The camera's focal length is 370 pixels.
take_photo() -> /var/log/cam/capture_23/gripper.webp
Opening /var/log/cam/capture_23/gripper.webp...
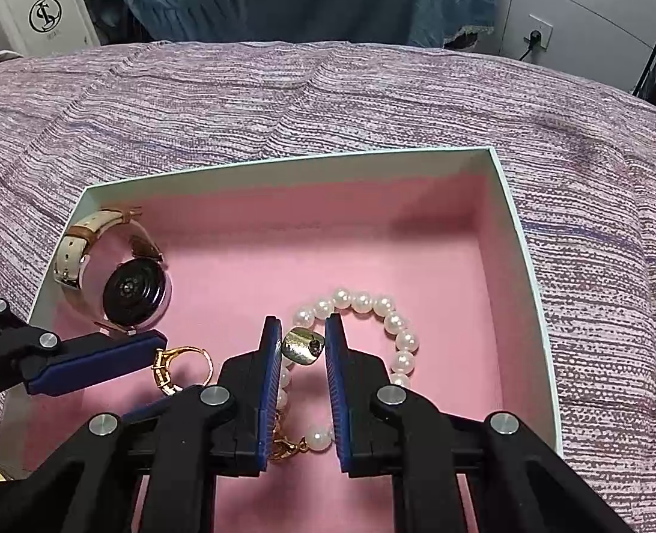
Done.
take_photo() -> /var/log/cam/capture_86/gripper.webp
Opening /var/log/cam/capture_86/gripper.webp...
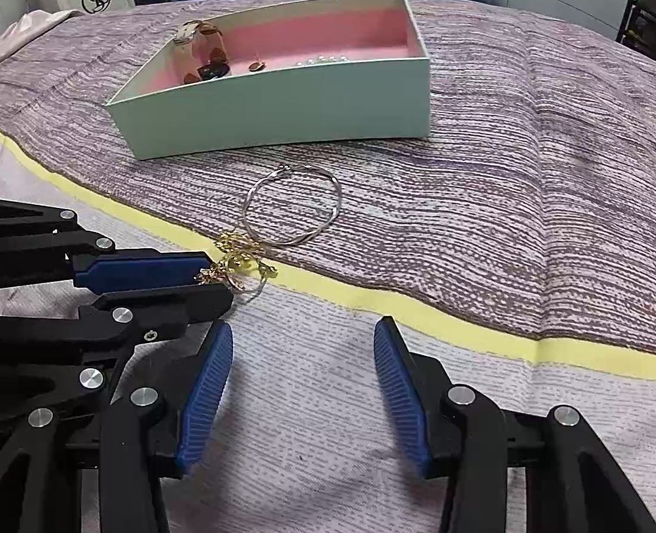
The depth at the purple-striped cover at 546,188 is 0.16m.
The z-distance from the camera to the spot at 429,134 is 0.19m.
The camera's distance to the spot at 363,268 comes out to 0.15m.
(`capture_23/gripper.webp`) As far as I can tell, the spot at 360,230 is 0.17m from the camera.
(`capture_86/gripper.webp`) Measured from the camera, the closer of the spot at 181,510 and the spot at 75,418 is the spot at 75,418.
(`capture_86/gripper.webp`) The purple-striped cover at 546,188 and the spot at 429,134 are 0.07m apart.
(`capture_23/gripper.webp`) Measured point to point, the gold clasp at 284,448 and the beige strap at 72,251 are 0.12m apart.
